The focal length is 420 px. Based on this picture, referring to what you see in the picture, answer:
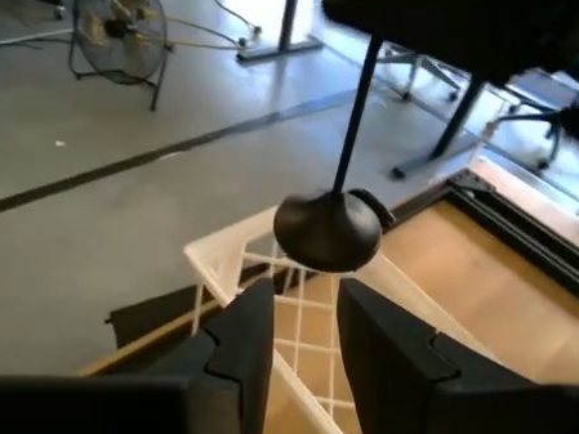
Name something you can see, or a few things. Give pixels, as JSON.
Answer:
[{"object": "black candle stick holder", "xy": [350, 129]}]

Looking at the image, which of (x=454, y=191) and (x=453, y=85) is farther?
(x=453, y=85)

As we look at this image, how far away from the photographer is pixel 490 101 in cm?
292.0

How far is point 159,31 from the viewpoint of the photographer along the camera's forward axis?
2143 millimetres

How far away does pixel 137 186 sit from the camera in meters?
1.73

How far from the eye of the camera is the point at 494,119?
2718mm

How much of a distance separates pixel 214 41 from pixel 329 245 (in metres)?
2.96

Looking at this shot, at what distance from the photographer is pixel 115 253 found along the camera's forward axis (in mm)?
1463

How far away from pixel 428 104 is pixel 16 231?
2455 millimetres

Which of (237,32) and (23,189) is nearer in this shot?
(23,189)

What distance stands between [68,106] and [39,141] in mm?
312

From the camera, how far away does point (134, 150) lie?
6.232 ft

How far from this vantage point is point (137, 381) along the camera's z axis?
0.04 meters

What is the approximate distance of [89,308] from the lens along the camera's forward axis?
4.228 feet

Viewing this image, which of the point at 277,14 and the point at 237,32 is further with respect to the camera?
the point at 277,14

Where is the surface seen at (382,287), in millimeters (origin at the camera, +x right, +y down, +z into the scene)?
(75, 58, 344)

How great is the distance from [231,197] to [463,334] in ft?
5.06

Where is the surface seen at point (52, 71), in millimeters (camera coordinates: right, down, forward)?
(-1309, -804, 2227)
